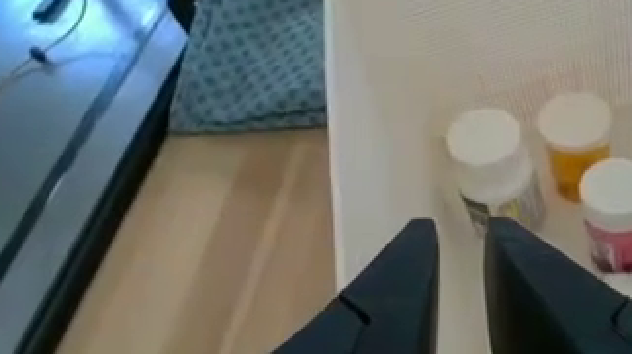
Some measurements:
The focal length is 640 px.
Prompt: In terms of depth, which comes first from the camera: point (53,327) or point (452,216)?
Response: point (452,216)

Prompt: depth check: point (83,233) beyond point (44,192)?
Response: no

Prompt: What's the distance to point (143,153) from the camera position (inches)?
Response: 24.3 in

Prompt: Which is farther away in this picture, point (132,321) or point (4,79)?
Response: point (4,79)

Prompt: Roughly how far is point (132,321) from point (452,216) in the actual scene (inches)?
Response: 10.2 in

